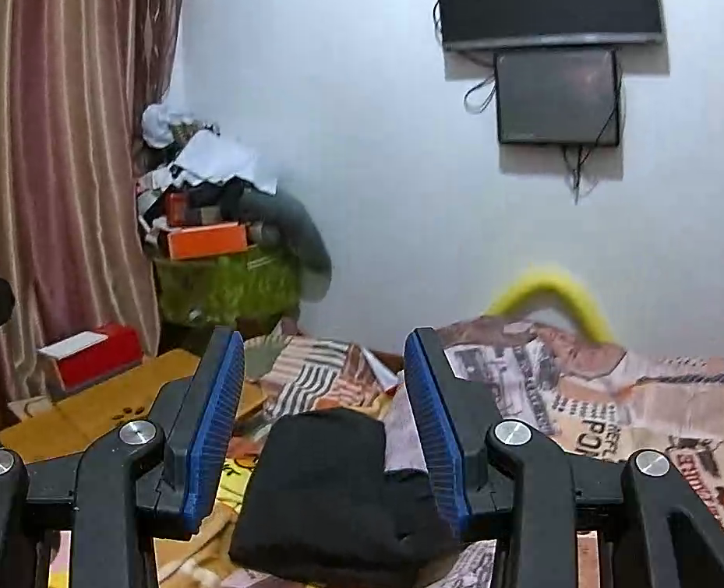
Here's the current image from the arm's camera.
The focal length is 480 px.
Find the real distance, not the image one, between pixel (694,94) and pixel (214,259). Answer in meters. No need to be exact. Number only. 1.7
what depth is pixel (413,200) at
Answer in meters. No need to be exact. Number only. 1.7
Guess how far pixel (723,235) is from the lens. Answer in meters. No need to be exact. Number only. 1.2
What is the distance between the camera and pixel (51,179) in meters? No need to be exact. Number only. 1.5
